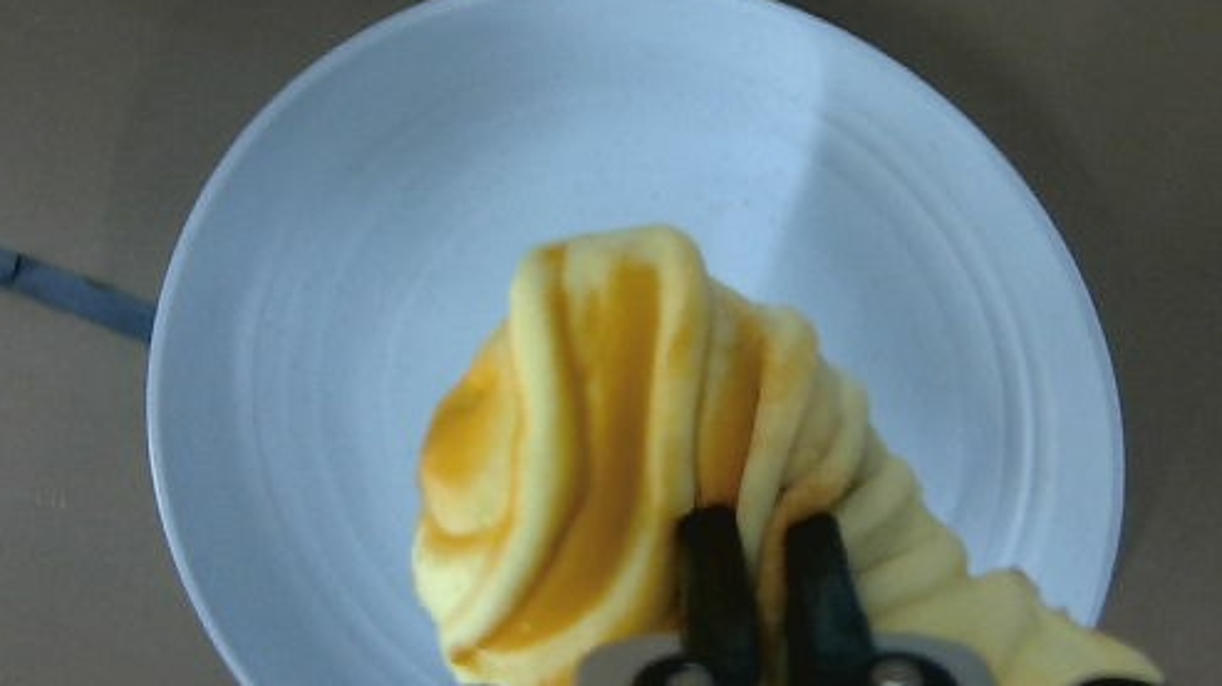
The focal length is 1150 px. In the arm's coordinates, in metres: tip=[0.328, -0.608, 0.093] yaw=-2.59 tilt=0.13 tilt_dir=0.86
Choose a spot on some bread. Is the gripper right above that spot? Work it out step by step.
Bread: pixel (620, 471)
Where the gripper would land: (785, 377)
Error right in the picture ~ -0.016 m
Error up in the picture ~ 0.022 m (as if seen from straight overhead; perspective puts the point's pixel below the landing spot)
Picture right, in the arm's axes = (cos(yaw), sin(yaw)) = (cos(-2.59), sin(-2.59)) = (-0.852, -0.524)
Picture up, in the arm's axes = (-sin(yaw), cos(yaw)) = (0.524, -0.852)
Move = error right * picture right + error up * picture up = -0.016 * (-0.852, -0.524) + 0.022 * (0.524, -0.852) = (0.025, -0.010) m
Goal = tip + move = (0.328, -0.608) + (0.025, -0.010) = (0.353, -0.618) m
Length of the move = sqrt(0.025**2 + (-0.010)**2) = 0.027 m
Lined up (within 0.02 m)? 0.027 >= 0.02, so no
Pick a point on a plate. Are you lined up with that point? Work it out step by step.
Plate: pixel (348, 295)
Where the gripper would land: (785, 377)
Error right in the picture ~ -0.096 m
Error up in the picture ~ 0.019 m
Picture right, in the arm's axes = (cos(yaw), sin(yaw)) = (cos(-2.59), sin(-2.59)) = (-0.852, -0.524)
Picture up, in the arm's axes = (-sin(yaw), cos(yaw)) = (0.524, -0.852)
Move = error right * picture right + error up * picture up = -0.096 * (-0.852, -0.524) + 0.019 * (0.524, -0.852) = (0.092, 0.034) m
Goal = tip + move = (0.328, -0.608) + (0.092, 0.034) = (0.420, -0.574) m
Length of the move = sqrt(0.092**2 + 0.034**2) = 0.098 m
Lined up (within 0.02 m)? 0.098 >= 0.02, so no
